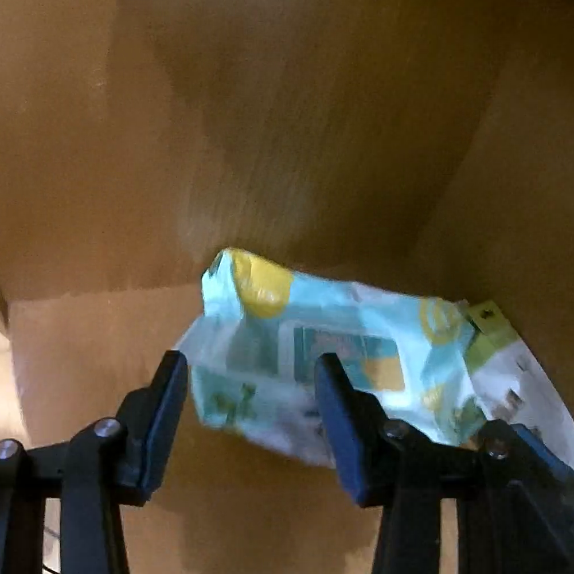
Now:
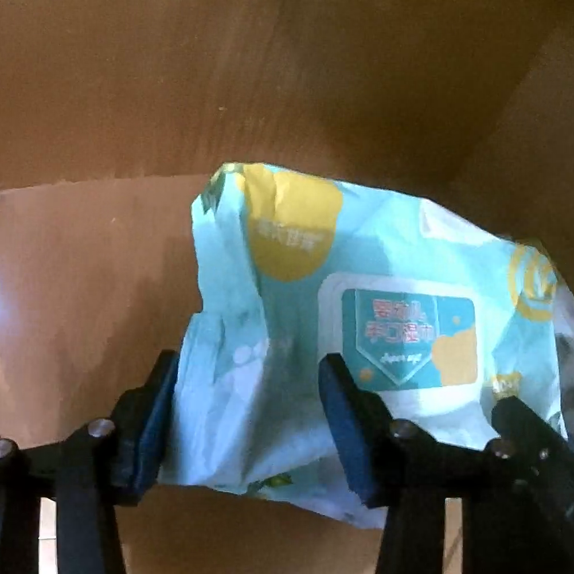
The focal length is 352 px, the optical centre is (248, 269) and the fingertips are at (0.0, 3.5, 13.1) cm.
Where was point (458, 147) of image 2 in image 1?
[410, 221]
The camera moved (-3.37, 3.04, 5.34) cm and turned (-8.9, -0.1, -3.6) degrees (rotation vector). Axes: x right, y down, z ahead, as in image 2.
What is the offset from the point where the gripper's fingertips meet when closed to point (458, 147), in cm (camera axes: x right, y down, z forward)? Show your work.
Match in image 1: (410, 221)
Lens distortion: too large to triangulate
Depth by eye ≈ 25.5 cm
Right of the camera ≈ 18.5 cm
Down from the camera ≈ -10.7 cm
Offset = (right, down, depth) − fingertips = (18.5, -10.7, 25.5) − (0.0, 3.5, 13.1) = (18.5, -14.2, 12.4) cm
Would closing now pinch that exact spot? no
